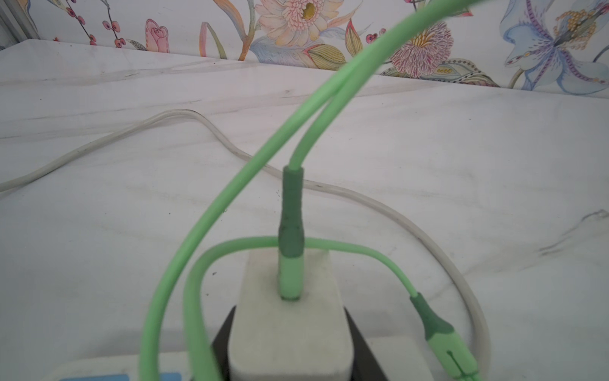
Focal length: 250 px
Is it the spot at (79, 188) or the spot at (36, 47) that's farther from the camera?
spot at (36, 47)

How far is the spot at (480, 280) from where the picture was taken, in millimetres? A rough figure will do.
190

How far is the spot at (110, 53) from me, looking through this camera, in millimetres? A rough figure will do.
389

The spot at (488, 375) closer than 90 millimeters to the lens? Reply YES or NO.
NO.

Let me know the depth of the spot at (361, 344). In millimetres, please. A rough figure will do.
78

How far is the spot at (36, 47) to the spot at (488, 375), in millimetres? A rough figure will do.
692

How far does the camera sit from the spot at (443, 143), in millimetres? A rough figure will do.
289

